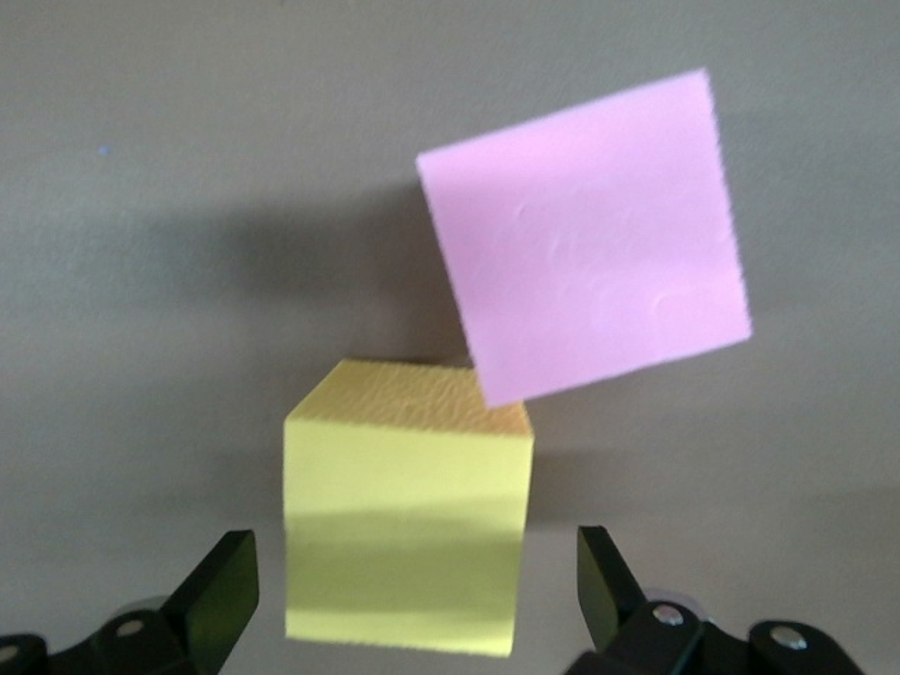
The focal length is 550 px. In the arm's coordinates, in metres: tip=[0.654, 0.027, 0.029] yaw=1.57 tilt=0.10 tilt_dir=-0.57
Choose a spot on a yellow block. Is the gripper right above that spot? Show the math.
Yellow block: at (407, 528)
Going straight down, the gripper lands at: (417, 537)
Error right in the picture ≈ 0.001 m
Error up in the picture ≈ 0.019 m
Picture right, in the arm's axes = (cos(yaw), sin(yaw)) = (cos(1.57), sin(1.57)) = (0.001, 1.000)
Picture up, in the arm's axes = (-sin(yaw), cos(yaw)) = (-1.000, 0.001)
Move = error right × picture right + error up × picture up = 0.001 × (0.001, 1.000) + 0.019 × (-1.000, 0.001) = (-0.019, 0.001) m
Target = tip + move = (0.654, 0.027) + (-0.019, 0.001) = (0.635, 0.028) m
Length of the move = √((-0.019)² + 0.001²) = 0.019 m
Lined up (within 0.02 m)? 0.019 < 0.02, so yes
